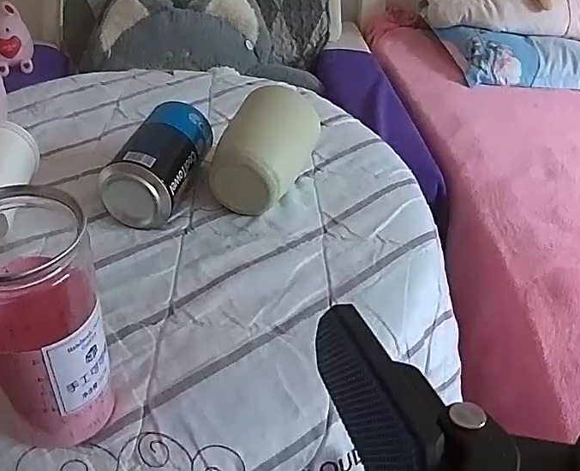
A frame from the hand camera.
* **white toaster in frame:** No.
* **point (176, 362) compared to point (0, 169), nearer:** Point (176, 362).
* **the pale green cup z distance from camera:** 41.7 centimetres.
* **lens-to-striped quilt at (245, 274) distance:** 38.1 centimetres.
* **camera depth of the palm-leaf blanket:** Not found.
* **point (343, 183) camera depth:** 48.7 centimetres.
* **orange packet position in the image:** Not in frame.
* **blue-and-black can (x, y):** (157, 167)
